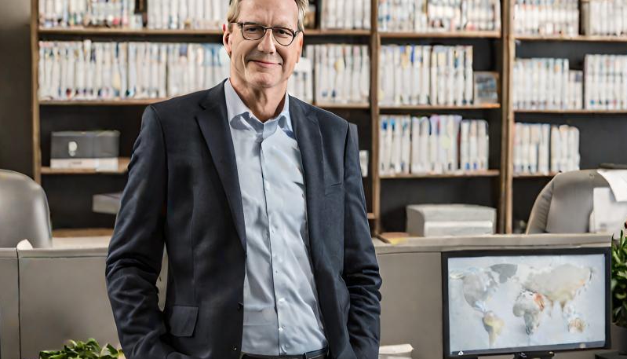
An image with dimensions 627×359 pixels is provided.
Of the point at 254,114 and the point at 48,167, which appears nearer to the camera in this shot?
the point at 254,114

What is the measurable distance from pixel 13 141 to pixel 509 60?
2.57 m

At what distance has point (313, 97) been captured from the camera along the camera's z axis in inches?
189

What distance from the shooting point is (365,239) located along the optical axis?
1910 millimetres

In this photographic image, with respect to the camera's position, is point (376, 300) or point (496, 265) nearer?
point (376, 300)

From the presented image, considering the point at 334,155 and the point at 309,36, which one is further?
the point at 309,36

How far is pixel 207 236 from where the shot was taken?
5.59 feet

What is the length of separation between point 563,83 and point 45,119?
2.69 meters

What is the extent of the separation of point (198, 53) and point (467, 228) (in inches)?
63.8

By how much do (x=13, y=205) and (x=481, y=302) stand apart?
148 centimetres

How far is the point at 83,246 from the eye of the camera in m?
2.40

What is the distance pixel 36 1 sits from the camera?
450 centimetres

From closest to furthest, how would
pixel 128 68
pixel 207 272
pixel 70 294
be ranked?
pixel 207 272, pixel 70 294, pixel 128 68

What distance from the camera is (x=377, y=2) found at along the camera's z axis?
479 centimetres

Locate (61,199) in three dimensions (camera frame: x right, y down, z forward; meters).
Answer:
(-1.29, 0.10, 4.84)

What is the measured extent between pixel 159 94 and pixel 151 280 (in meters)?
2.98

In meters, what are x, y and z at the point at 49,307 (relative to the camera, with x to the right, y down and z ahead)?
(-0.66, 0.32, 2.36)

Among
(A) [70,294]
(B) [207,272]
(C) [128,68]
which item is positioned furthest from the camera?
(C) [128,68]

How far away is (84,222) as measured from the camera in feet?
16.0

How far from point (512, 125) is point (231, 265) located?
3485 millimetres

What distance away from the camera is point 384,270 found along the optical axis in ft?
8.28

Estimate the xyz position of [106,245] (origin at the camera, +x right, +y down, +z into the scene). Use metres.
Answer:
(-0.53, 0.17, 2.41)

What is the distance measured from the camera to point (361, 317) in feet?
6.12
